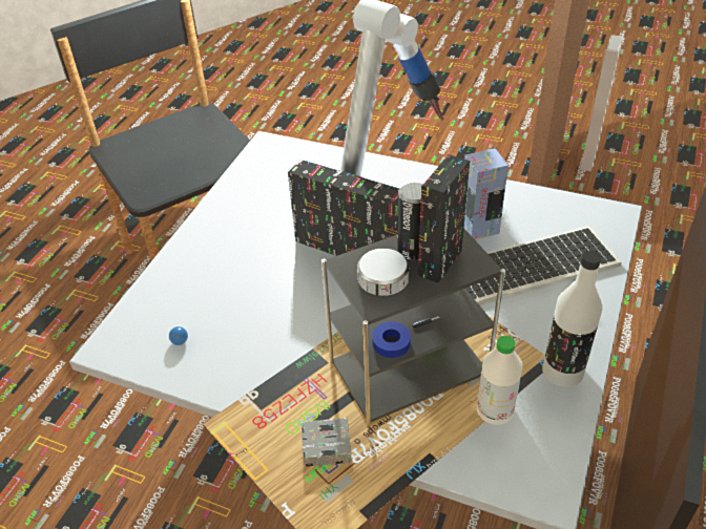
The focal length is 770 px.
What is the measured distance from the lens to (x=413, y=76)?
181.3 cm

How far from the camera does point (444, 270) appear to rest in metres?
1.285

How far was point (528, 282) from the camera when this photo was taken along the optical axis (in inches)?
64.43

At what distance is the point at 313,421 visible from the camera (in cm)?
138.5

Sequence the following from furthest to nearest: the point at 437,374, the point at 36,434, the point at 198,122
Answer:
the point at 198,122, the point at 36,434, the point at 437,374

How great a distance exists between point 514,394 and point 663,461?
0.900 ft

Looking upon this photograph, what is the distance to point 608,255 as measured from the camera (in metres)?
1.689

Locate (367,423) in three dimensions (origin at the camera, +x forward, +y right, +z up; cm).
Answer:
(140.7, 2.6, -29.2)

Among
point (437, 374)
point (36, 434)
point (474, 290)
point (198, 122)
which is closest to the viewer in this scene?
point (437, 374)

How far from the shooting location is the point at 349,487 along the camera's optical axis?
51.94 inches

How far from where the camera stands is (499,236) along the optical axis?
1.771 metres

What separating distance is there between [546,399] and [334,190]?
0.591m

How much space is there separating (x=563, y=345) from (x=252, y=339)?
0.608m

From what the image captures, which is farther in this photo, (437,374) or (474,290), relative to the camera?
(474,290)

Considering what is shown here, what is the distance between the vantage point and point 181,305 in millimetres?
1643

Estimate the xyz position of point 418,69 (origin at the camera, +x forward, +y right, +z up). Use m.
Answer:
(1.799, 0.153, 0.455)

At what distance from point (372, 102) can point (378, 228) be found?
0.867 feet

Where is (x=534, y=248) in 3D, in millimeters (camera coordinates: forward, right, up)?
(1717, 399, 36)

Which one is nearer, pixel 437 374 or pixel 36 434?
pixel 437 374

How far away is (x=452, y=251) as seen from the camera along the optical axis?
1.284 meters

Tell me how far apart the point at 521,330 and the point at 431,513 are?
634mm

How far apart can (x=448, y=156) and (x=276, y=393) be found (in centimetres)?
57.2
